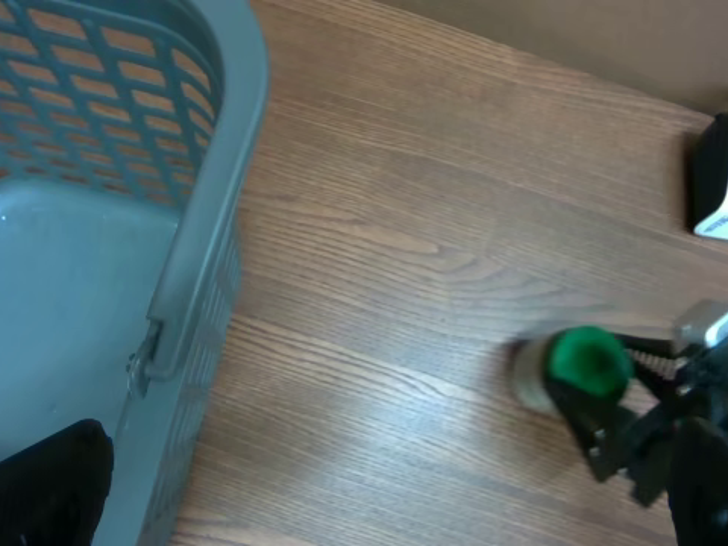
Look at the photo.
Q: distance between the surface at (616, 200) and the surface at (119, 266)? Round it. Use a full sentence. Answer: The straight-line distance between the surface at (616, 200) and the surface at (119, 266) is 49 centimeters.
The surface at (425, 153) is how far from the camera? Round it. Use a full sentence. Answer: Along the camera's viewing axis, the surface at (425, 153) is 50 centimeters out.
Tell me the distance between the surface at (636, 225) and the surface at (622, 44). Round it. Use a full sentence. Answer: The Euclidean distance from the surface at (636, 225) to the surface at (622, 44) measures 19 centimeters.
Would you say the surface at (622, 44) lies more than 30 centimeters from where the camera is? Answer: yes
